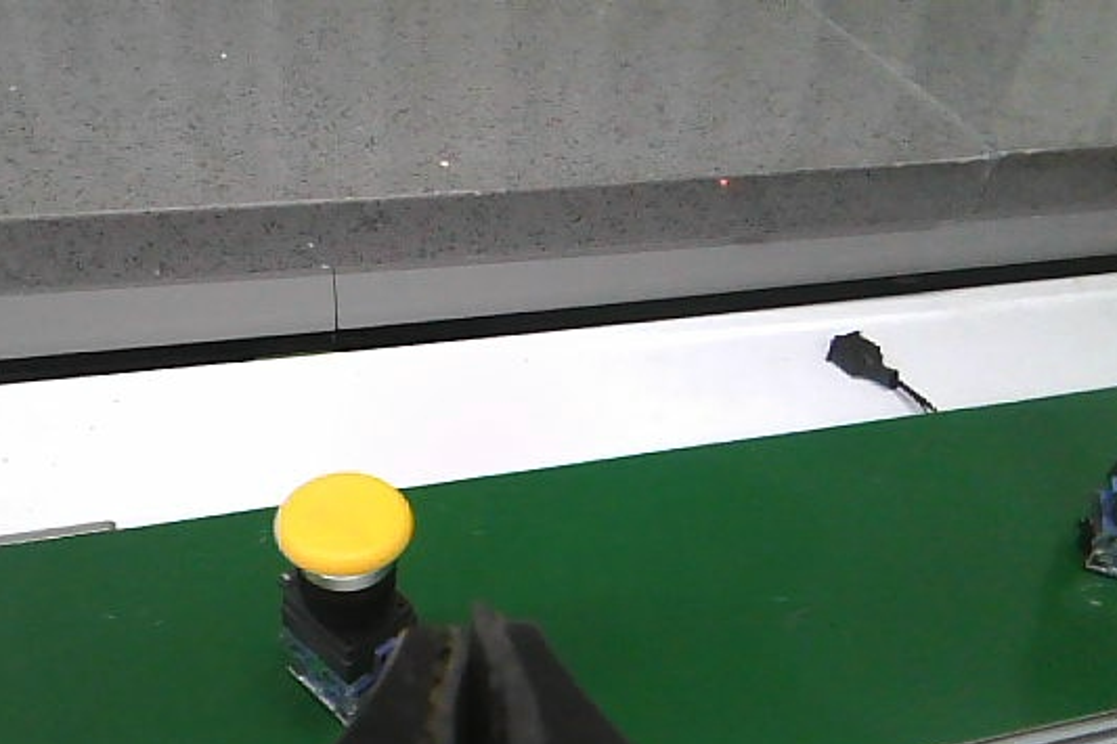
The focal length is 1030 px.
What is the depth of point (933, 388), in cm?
57.6
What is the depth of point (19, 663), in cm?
33.5
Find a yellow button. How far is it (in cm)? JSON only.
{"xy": [346, 524], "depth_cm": 27.6}
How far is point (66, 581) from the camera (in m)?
0.360
